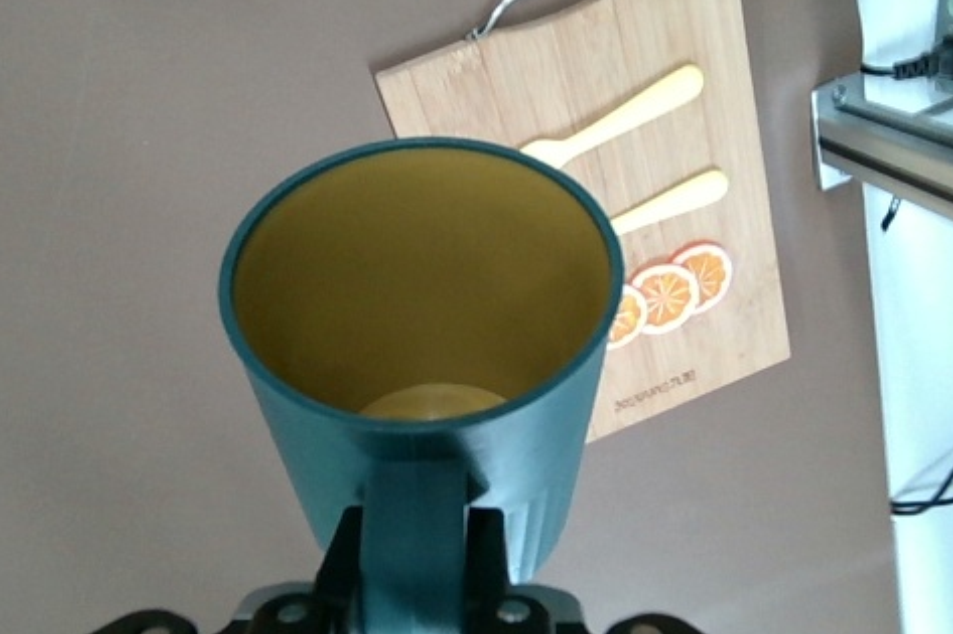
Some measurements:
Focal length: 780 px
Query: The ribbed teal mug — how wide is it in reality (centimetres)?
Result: 6.9cm.
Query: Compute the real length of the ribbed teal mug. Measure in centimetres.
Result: 10.3cm.
